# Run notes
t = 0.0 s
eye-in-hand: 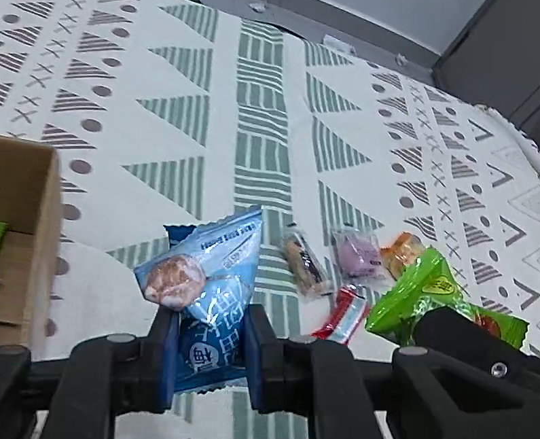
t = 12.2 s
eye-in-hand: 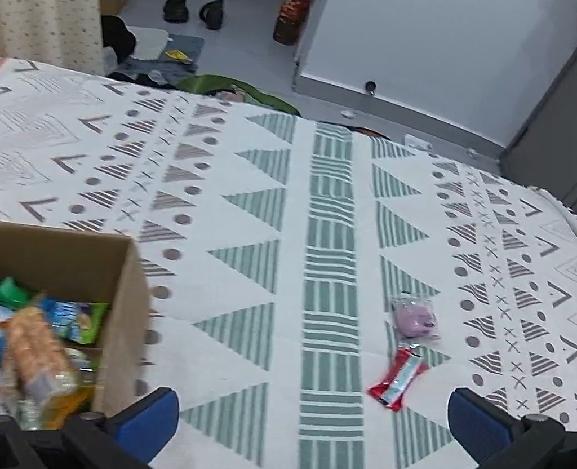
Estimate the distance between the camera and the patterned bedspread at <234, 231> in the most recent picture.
About 0.443 m.
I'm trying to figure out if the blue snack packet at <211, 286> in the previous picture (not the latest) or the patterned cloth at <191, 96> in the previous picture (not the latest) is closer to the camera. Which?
The blue snack packet.
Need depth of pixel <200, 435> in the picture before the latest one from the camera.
About 0.310 m.
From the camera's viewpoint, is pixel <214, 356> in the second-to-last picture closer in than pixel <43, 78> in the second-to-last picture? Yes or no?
Yes.
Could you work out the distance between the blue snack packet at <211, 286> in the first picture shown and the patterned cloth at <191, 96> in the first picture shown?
About 0.380 m.
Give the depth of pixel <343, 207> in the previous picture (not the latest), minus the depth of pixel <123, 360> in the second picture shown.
0.239 m.
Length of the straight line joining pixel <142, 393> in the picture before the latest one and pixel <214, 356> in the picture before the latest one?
About 0.041 m.
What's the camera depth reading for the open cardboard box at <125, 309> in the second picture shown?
About 0.257 m.
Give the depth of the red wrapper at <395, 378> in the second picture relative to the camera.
About 0.350 m.
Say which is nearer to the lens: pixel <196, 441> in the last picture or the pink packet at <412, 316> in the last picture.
Pixel <196, 441> in the last picture.
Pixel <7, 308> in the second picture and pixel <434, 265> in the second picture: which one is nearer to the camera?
Pixel <7, 308> in the second picture.
